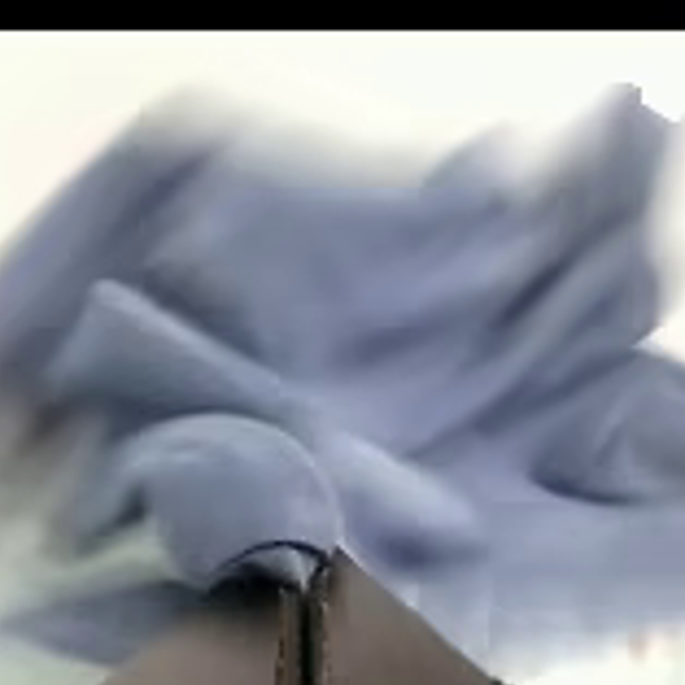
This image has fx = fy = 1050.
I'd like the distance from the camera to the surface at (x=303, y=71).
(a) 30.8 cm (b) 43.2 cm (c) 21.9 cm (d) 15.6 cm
(b) 43.2 cm
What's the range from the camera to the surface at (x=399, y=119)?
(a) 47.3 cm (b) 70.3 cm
(a) 47.3 cm
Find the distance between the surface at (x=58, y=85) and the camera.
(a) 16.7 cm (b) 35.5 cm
(b) 35.5 cm
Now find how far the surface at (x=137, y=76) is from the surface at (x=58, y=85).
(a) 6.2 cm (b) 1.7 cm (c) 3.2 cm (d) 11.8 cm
(c) 3.2 cm
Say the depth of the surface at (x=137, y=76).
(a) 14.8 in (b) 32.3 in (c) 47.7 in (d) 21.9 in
(a) 14.8 in
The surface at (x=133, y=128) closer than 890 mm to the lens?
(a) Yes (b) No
(a) Yes
